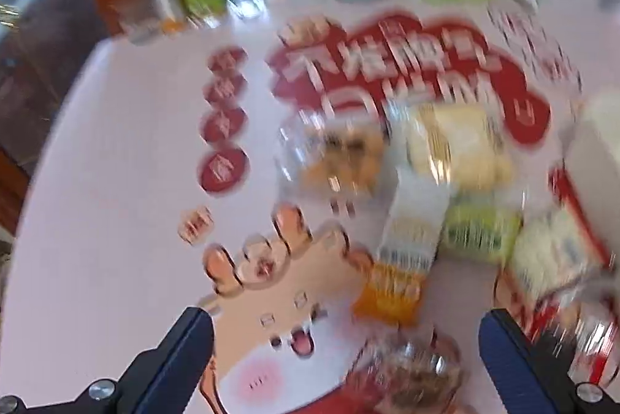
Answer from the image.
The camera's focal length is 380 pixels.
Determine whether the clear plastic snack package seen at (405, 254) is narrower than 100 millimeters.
Yes.
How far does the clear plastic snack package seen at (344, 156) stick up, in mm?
44 millimeters.
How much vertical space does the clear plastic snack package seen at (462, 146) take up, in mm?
40 millimeters.
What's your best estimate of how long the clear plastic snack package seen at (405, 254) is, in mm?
116 millimeters.
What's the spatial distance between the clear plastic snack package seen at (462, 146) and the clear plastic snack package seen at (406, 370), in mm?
198 millimeters.
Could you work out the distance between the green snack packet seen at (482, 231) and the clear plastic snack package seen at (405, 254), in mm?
68 millimeters.
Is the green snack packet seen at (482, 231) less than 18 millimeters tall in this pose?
No.
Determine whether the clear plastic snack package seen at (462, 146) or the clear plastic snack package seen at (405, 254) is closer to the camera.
The clear plastic snack package seen at (405, 254).
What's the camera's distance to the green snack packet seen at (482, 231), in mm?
291 millimeters.
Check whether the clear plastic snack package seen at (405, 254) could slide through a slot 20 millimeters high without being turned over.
No.
